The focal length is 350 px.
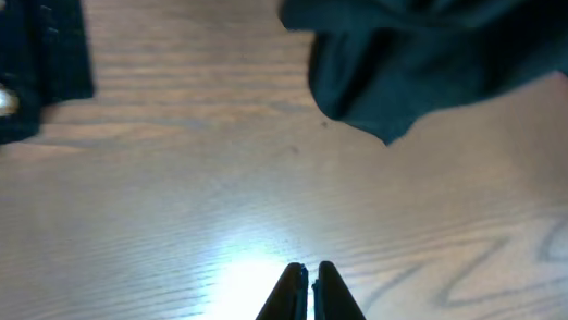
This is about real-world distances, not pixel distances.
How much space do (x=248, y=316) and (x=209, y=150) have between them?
6.25 inches

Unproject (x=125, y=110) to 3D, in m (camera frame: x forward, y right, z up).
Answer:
(0.312, -0.136, 0.043)

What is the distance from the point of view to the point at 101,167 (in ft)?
1.018

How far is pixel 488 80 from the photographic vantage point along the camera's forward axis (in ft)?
1.155

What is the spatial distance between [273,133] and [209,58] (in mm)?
90

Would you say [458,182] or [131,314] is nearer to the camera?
[131,314]

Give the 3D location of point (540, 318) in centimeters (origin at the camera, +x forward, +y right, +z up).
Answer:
(39.3, 29.8, -18.4)

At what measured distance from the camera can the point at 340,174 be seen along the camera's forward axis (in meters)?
0.348

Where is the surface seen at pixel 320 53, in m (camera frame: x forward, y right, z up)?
(0.341, 0.036, 0.103)

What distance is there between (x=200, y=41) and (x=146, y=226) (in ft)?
0.563

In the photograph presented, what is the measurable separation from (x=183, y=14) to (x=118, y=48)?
0.063 metres

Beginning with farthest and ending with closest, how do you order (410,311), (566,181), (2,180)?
(566,181), (410,311), (2,180)

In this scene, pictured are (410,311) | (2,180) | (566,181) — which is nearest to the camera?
(2,180)

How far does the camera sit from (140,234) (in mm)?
317

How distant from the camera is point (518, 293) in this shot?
387 millimetres

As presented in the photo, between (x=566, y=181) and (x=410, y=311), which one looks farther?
(x=566, y=181)

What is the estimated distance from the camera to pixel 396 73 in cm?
34.4

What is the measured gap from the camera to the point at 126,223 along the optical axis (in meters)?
0.315

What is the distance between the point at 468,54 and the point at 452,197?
15.0cm

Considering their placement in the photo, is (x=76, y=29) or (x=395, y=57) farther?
(x=395, y=57)

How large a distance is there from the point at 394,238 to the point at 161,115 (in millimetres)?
255

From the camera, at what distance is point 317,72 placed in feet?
1.109

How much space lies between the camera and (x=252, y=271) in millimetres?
335
